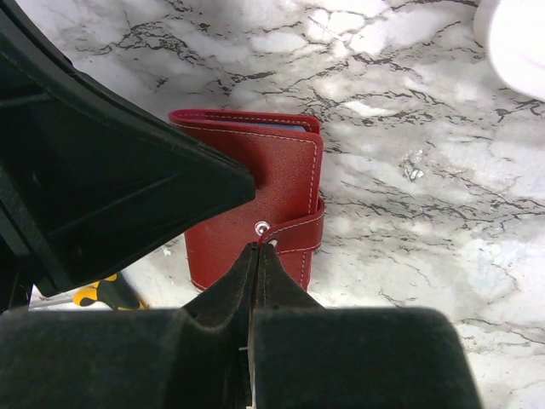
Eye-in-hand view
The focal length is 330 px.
Q: Which is the more distant of the spot at 392,262 and the spot at 516,15? Use a full sentence.
A: Of the pair the spot at 392,262 and the spot at 516,15, the one farther out is the spot at 392,262.
Q: Report the depth value at the spot at 433,373. (Unit: cm) Use a full sentence.
A: Relative to the camera, the spot at 433,373 sits at a depth of 2.9 cm.
Q: How much distance lies between the silver snap at 262,227 and the spot at 516,15, point to point in cm? Use a full sentence.
A: The distance separating the silver snap at 262,227 and the spot at 516,15 is roughly 12.5 cm.
